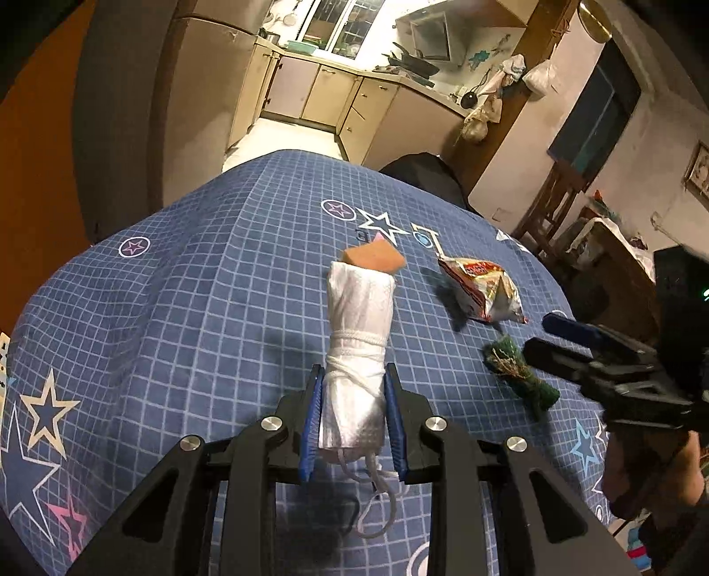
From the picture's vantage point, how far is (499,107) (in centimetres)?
101.1

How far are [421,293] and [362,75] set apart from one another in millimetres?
2539

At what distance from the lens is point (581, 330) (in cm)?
16.1

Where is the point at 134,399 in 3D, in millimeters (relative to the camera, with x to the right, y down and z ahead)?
(-110, 49, 97)

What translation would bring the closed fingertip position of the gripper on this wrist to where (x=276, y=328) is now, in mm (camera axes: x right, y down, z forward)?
(-46, -19, 30)

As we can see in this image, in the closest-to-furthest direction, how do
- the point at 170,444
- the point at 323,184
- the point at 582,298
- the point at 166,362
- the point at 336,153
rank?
1. the point at 170,444
2. the point at 166,362
3. the point at 323,184
4. the point at 582,298
5. the point at 336,153

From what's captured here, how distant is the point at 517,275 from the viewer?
0.36 metres

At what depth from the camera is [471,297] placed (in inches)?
8.66

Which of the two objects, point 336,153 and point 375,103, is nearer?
point 375,103

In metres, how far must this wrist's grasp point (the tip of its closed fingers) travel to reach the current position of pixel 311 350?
0.04

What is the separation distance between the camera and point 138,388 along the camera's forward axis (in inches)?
3.99

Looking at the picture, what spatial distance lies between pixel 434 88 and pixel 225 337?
2.26 metres

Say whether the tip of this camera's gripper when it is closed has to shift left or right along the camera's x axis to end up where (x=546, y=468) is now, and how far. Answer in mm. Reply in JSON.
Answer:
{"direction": "right", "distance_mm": 52}

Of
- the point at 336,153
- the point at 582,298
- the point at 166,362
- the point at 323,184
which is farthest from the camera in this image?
the point at 336,153

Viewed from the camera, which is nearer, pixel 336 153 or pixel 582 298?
pixel 582 298

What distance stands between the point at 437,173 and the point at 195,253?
1.37m

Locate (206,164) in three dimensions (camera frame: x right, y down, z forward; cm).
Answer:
(-53.5, -50.2, 79.4)

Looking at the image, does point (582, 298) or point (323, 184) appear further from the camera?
point (582, 298)

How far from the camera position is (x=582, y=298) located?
130.1cm

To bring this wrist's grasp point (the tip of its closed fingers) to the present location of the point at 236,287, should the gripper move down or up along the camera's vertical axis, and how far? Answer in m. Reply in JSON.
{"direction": "up", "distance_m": 0.044}

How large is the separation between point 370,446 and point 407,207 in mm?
322

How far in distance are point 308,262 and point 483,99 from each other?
1.60 meters

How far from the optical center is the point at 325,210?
0.878 ft

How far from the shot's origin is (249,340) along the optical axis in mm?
148

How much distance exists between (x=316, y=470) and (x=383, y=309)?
3.37 inches

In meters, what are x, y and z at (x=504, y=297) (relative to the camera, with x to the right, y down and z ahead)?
(0.138, -0.004, 0.222)

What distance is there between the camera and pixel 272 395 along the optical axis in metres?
0.13
